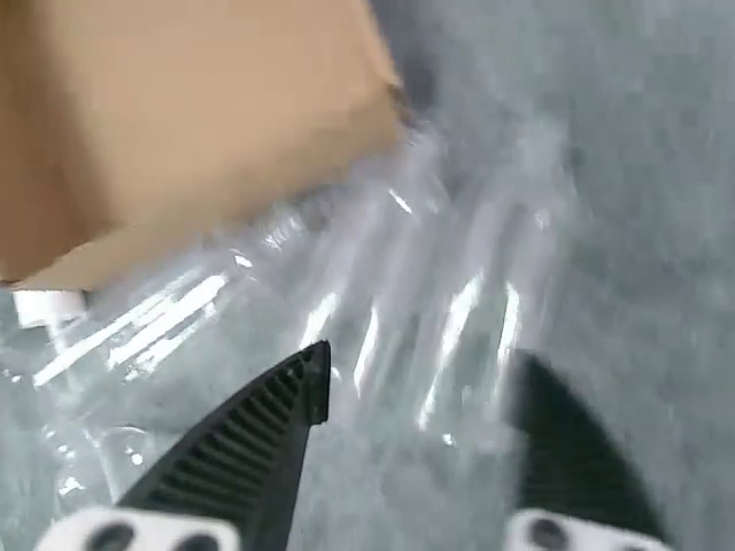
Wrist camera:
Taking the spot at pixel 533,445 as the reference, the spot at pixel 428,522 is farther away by 10 cm.
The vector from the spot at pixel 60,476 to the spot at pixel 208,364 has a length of 8 cm.
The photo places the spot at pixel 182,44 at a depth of 23 cm.
